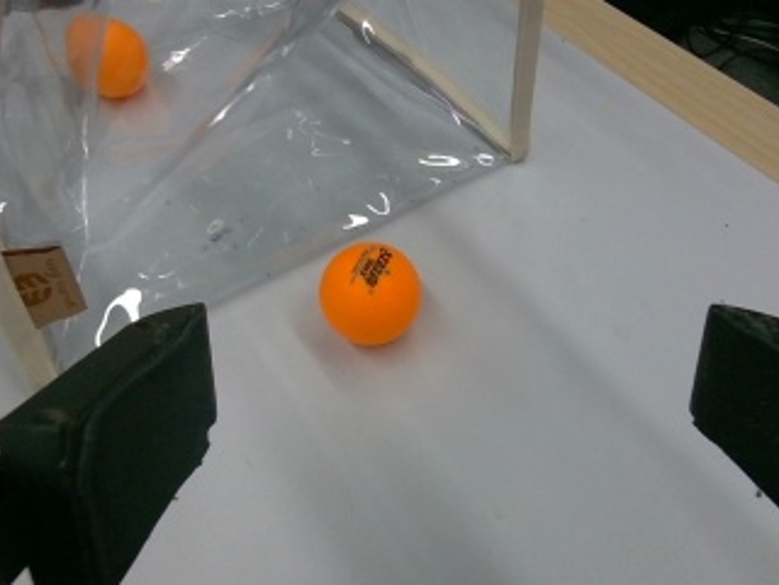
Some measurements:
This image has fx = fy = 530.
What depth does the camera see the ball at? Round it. 8in
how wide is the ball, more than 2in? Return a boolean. false
